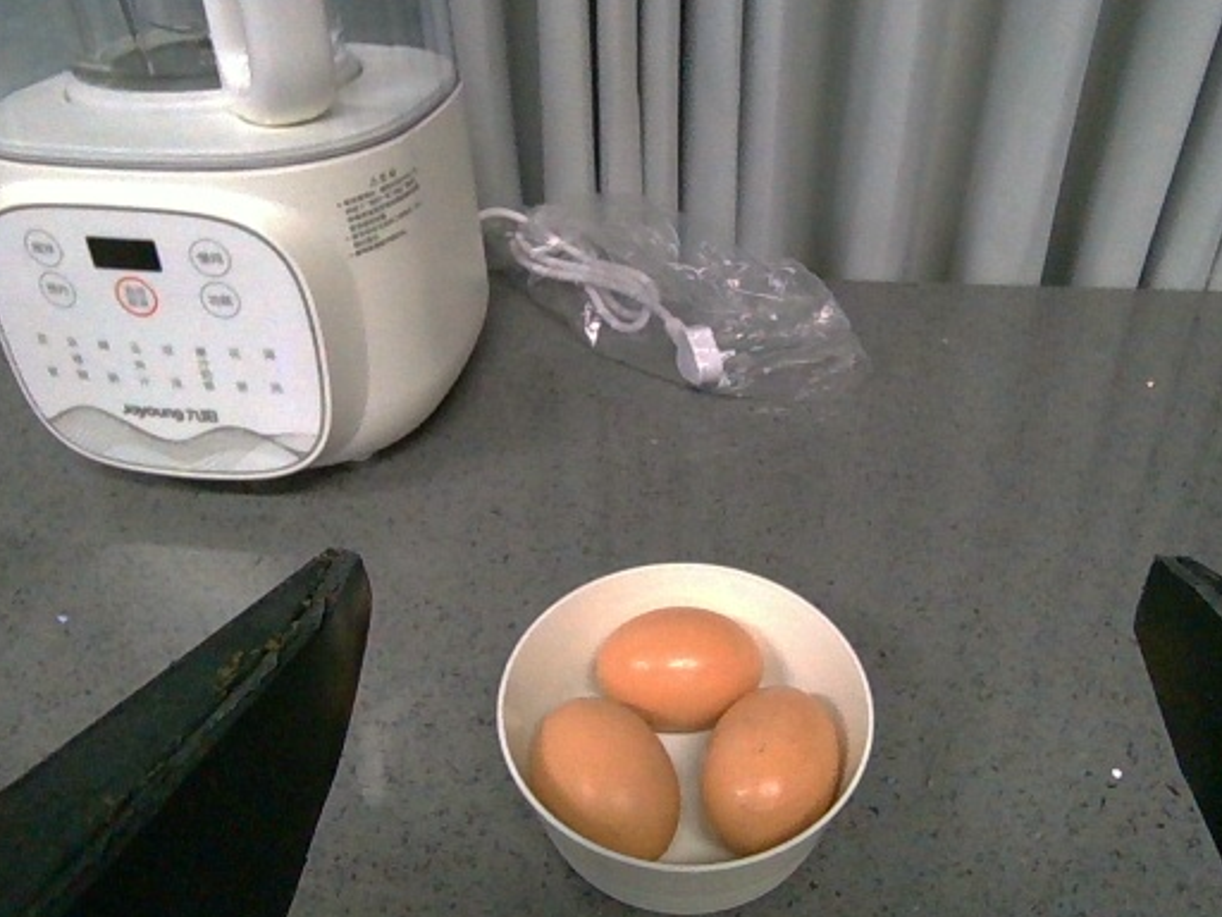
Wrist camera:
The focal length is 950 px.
Would you advise leaving a bigger empty area for the egg at pixel column 772, row 751 than for the white bowl at pixel column 698, row 879 on a desk?
a. no
b. yes
a
Would the white bowl at pixel column 698, row 879 overhang the gripper more than the egg at pixel column 772, row 751 does?
a. yes
b. no
a
